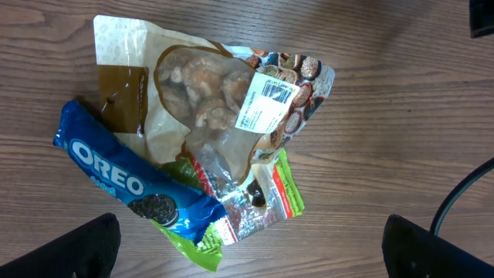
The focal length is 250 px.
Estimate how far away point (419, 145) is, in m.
0.341
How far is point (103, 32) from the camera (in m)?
0.240
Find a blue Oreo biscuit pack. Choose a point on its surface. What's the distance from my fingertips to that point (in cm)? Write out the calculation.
Where the fingertips would meet: pixel (246, 229), depth: about 9.5 cm
Blue Oreo biscuit pack: pixel (164, 201), depth: about 22.9 cm
Forward = object depth - fingertip depth = 22.9 - 9.5 = 13.4 cm
Right of the fingertips: about -7.7 cm
Down from the fingertips: about 2.2 cm
Distance = sqrt(forward^2 + right^2 + down^2) = sqrt(13.4^2 + (-7.7)^2 + 2.2^2) = 15.6 cm
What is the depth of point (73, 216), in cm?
29.8
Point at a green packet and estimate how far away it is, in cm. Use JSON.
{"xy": [248, 219], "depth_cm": 29.1}
